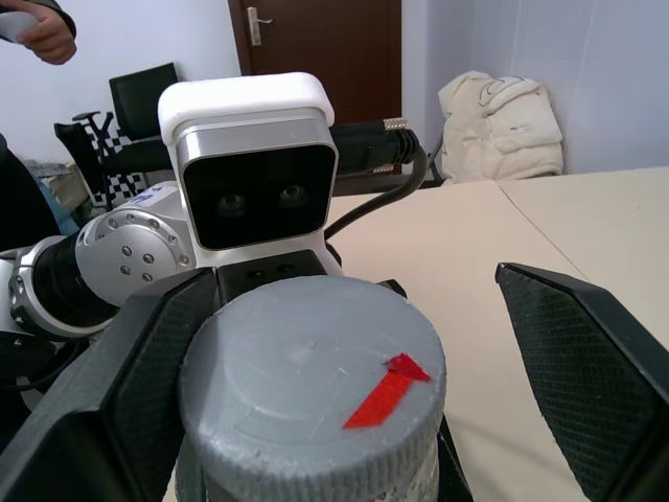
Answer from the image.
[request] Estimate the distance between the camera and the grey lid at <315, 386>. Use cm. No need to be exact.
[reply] Approx. 7 cm
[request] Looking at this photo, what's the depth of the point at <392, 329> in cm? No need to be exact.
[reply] Approx. 8 cm
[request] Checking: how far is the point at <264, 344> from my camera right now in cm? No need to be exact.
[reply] Approx. 8 cm
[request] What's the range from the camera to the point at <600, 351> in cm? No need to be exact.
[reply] Approx. 6 cm
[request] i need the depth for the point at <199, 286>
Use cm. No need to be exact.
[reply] Approx. 8 cm
